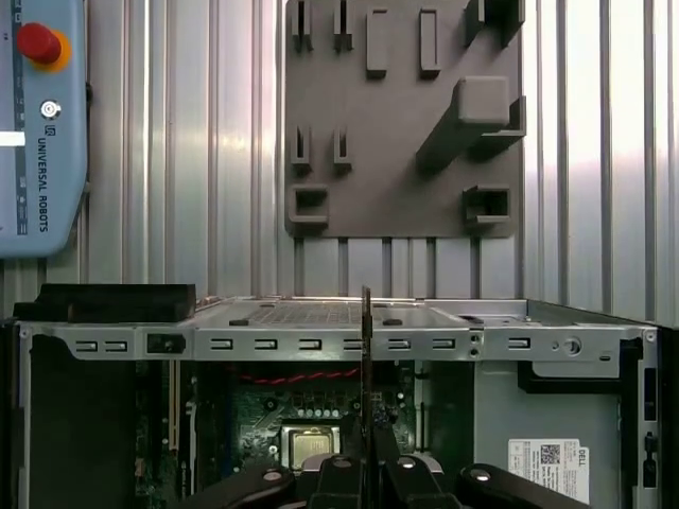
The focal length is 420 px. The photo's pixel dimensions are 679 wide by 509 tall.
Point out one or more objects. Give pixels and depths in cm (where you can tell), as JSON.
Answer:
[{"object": "teach pendant", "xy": [37, 127], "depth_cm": 34.9}, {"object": "CPU", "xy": [310, 445], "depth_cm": 35.7}, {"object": "red button", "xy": [39, 42], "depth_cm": 33.0}, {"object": "stick", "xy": [367, 350]}, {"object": "white printed label", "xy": [546, 456], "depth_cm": 22.1}]

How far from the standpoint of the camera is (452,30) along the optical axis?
0.371 meters

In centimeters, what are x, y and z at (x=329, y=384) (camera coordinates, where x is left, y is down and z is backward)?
(0.7, 10.6, -35.7)

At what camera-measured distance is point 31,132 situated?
34.9 cm

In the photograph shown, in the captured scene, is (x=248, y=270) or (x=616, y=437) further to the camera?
(x=248, y=270)

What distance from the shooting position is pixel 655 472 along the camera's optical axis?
21.0 cm

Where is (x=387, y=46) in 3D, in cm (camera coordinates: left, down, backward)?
(-4.4, -19.0, -37.1)

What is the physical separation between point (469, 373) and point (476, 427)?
2.8 centimetres

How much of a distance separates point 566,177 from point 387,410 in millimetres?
261

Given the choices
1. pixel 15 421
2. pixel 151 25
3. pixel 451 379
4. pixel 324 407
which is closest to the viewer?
pixel 15 421

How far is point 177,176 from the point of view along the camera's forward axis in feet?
1.244

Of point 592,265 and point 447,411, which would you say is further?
point 592,265

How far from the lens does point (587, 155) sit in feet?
1.228

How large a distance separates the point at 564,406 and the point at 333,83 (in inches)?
12.05

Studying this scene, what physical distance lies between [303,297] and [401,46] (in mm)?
239

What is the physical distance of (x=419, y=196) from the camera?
1.223ft

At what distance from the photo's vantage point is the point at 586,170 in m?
0.374

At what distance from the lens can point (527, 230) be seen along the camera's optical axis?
37.5 cm
